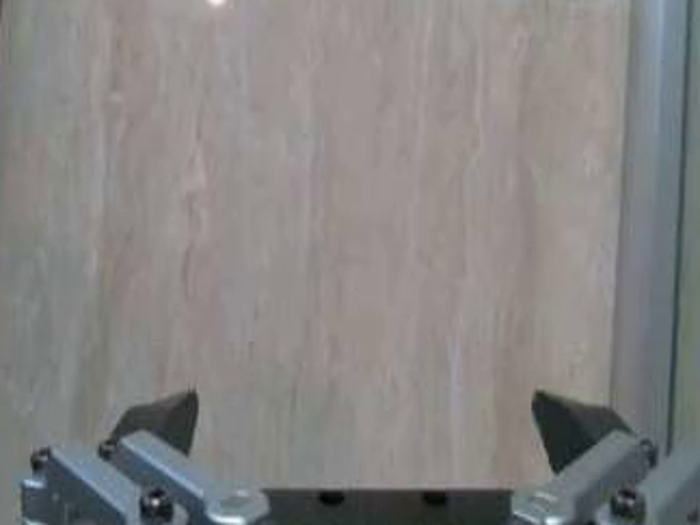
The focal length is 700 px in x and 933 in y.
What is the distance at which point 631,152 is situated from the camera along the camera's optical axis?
1.830 ft

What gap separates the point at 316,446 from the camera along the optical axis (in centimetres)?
53.0

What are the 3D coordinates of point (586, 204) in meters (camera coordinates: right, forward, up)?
(0.186, 0.554, 0.035)

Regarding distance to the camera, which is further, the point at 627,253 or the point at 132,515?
the point at 627,253

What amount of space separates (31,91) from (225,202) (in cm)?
15.3

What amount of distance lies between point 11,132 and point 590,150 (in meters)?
0.439

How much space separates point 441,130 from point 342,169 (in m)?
0.080

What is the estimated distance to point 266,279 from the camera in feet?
1.711

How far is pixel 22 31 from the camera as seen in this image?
0.493m

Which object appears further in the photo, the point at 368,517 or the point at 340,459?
the point at 340,459

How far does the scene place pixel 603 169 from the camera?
1.819ft

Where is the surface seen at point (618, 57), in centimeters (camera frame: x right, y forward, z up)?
(21.4, 55.2, 12.3)

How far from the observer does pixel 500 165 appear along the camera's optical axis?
1.781ft

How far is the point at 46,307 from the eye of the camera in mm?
501

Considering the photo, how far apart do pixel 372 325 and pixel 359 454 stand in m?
0.073

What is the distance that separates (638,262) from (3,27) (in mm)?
502

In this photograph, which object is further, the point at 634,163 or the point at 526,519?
the point at 634,163

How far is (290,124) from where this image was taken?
20.45 inches

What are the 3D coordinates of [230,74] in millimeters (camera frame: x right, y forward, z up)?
(-90, 512, 105)

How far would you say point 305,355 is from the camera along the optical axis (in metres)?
0.527

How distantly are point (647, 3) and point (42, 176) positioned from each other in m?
0.478
